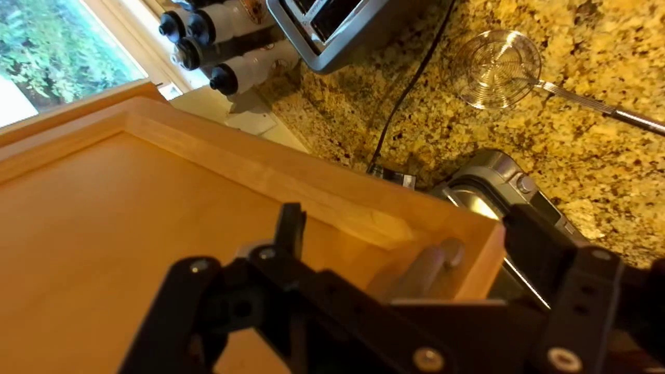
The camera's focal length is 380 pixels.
Depth of point x=284, y=110 from the viewer? Answer: 95.9 centimetres
what depth is point x=487, y=79 at Answer: 70.4 centimetres
What's the range from the camera to point x=434, y=151? Answer: 85.3 centimetres
Tell me how far it is between point x=284, y=110 and point x=434, y=151. Answer: 38.2 centimetres
What's the as-the-crow-flies distance from point x=475, y=330 to point x=332, y=289? Answer: 3.4 centimetres
